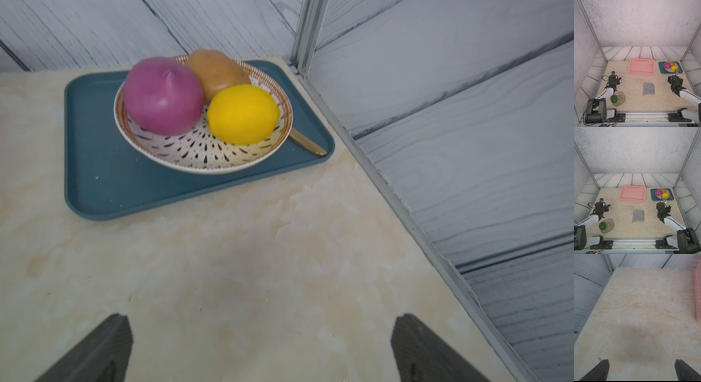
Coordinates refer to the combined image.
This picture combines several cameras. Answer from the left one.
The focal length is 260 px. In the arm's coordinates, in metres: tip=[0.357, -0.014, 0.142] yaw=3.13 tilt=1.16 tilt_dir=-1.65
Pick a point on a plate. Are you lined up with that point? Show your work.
Plate: pixel (200, 150)
Going straight down, the gripper lands at: (243, 356)
Offset right in the picture ≈ -0.061 m
Offset up in the picture ≈ 0.171 m
Picture right, in the arm's axes = (cos(yaw), sin(yaw)) = (cos(3.13), sin(3.13)) = (-1.000, 0.012)
Picture up, in the arm's axes = (-sin(yaw), cos(yaw)) = (-0.012, -1.000)
Move = offset right × picture right + offset up × picture up = -0.061 × (-1.000, 0.012) + 0.171 × (-0.012, -1.000) = (0.059, -0.172) m
Target = tip + move = (0.357, -0.014) + (0.059, -0.172) = (0.416, -0.186) m
Length of the move = √(0.059² + (-0.172)²) = 0.182 m
Lined up (within 0.02 m)? 0.182 ≥ 0.02, so no
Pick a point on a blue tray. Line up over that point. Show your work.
Blue tray: pixel (104, 173)
Going straight down, the gripper lands at: (243, 356)
Offset right in the picture ≈ -0.152 m
Offset up in the picture ≈ 0.139 m
Picture right, in the arm's axes = (cos(yaw), sin(yaw)) = (cos(3.13), sin(3.13)) = (-1.000, 0.012)
Picture up, in the arm's axes = (-sin(yaw), cos(yaw)) = (-0.012, -1.000)
Move = offset right × picture right + offset up × picture up = -0.152 × (-1.000, 0.012) + 0.139 × (-0.012, -1.000) = (0.150, -0.141) m
Target = tip + move = (0.357, -0.014) + (0.150, -0.141) = (0.507, -0.155) m
Length of the move = √(0.150² + (-0.141)²) = 0.206 m
Lined up already (within 0.02 m)? 0.206 ≥ 0.02, so no
